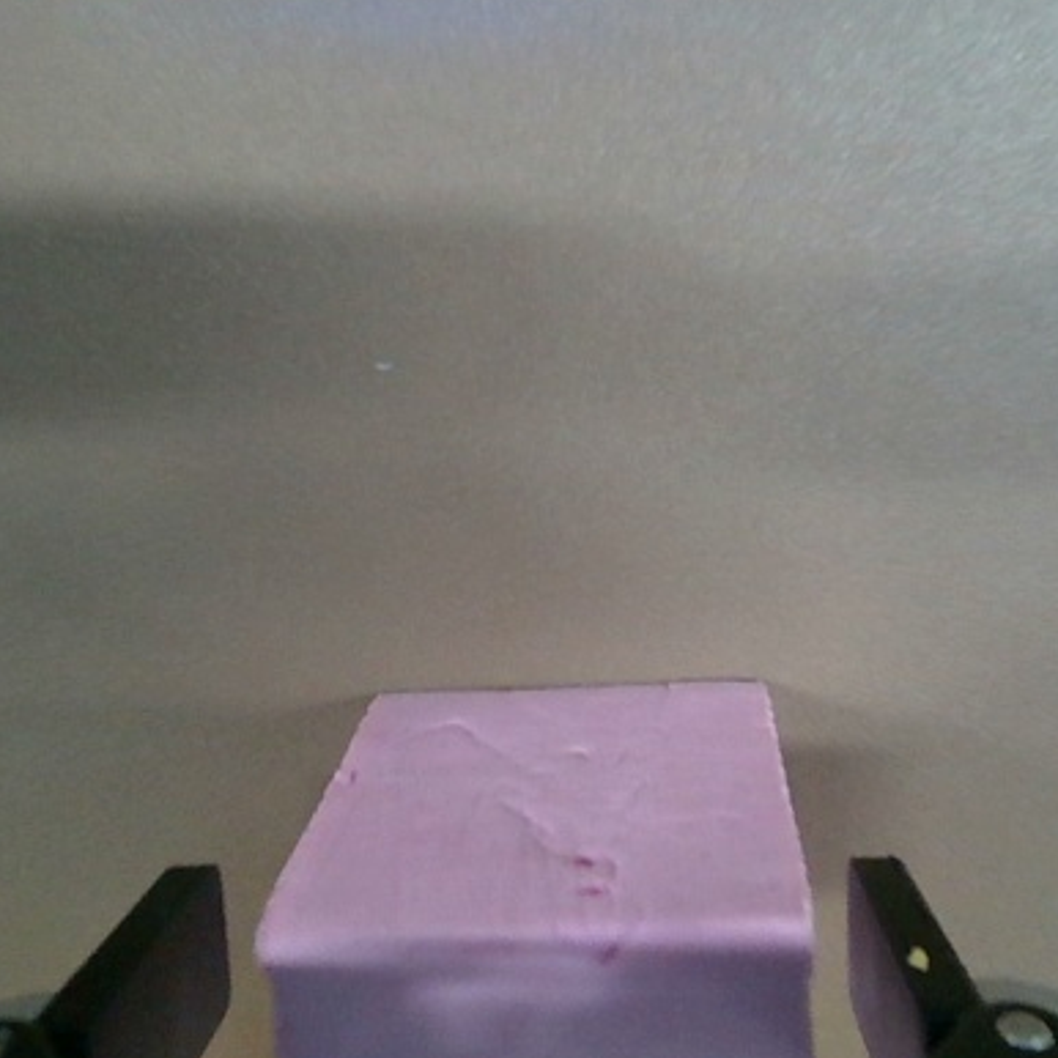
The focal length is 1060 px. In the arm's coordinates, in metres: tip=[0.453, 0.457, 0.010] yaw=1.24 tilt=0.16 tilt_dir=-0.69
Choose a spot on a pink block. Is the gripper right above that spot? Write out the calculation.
Pink block: pixel (535, 911)
Going straight down, the gripper lands at: (548, 823)
Offset right in the image ≈ 0.006 m
Offset up in the image ≈ 0.026 m, after correcting for the viewing angle (in raw pixels, the point is below the landing spot)
Image right, in the arm's axes = (cos(yaw), sin(yaw)) = (cos(1.24), sin(1.24)) = (0.325, 0.946)
Image up, in the arm's axes = (-sin(yaw), cos(yaw)) = (-0.946, 0.325)
Move = offset right * image right + offset up * image up = 0.006 * (0.325, 0.946) + 0.026 * (-0.946, 0.325) = (-0.023, 0.014) m
New position = tip + move = (0.453, 0.457) + (-0.023, 0.014) = (0.430, 0.471) m
Distance to move = sqrt((-0.023)^2 + 0.014^2) = 0.027 m
Lined up (within 0.02 m)? 0.027 >= 0.02, so no
